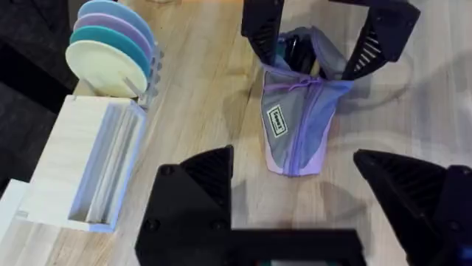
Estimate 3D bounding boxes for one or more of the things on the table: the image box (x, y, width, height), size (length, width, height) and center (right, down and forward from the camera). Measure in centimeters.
white wooden box: [16, 95, 129, 137], [18.0, 11.2, 5.5], [-21.2, 4.1, 38.9] cm

